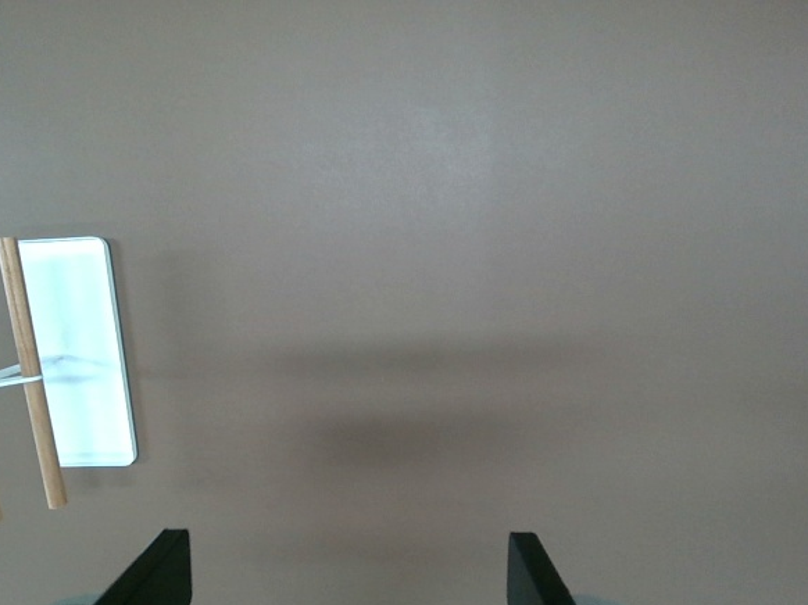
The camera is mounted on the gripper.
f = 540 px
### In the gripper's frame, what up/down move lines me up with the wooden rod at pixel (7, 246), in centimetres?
Go 11.3cm up.

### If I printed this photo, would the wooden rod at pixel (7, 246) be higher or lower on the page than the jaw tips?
In the photo, the wooden rod at pixel (7, 246) appears higher than the jaw tips.

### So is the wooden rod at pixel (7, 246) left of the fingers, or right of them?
For the wooden rod at pixel (7, 246), it's left.

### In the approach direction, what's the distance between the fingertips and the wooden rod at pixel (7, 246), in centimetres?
Estimated 27.2cm.

